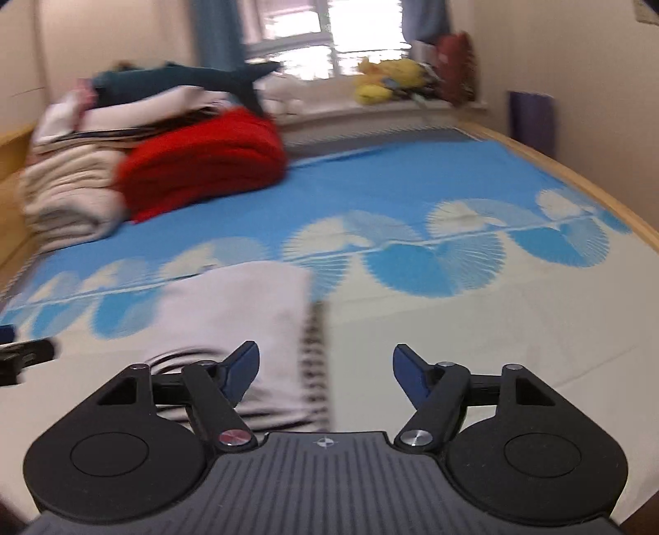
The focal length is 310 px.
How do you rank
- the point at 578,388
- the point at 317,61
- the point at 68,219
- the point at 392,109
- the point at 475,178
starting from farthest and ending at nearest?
the point at 317,61, the point at 392,109, the point at 68,219, the point at 475,178, the point at 578,388

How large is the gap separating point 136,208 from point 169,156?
253 mm

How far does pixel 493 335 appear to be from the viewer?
14.36 inches

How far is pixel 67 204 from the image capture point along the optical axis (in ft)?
2.721

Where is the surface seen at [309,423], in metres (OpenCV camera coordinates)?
(-0.017, 0.134, 0.262)

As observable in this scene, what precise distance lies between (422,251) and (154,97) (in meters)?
1.028

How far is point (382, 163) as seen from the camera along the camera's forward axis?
96.1 cm

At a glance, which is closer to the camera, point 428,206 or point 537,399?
point 537,399

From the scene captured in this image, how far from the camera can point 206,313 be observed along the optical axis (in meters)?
0.359

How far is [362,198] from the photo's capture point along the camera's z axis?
76.7 centimetres

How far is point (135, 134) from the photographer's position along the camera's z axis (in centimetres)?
86.2

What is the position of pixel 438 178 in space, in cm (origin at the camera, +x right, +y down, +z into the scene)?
(30.9, -27.5, 79.9)

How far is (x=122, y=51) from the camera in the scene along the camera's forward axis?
96.1 centimetres

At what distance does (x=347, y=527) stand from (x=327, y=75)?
238.6 cm

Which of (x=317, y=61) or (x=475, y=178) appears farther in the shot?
(x=317, y=61)

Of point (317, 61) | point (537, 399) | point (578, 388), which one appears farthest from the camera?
point (317, 61)

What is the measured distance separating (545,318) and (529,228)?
10.48 inches

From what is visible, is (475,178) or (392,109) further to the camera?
(392,109)

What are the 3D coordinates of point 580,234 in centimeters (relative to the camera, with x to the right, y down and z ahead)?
(53.9, -9.0, 49.2)

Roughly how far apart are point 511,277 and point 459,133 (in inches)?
40.90

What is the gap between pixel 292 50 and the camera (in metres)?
1.761

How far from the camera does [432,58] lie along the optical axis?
1.412 m

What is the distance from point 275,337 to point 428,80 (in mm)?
1496
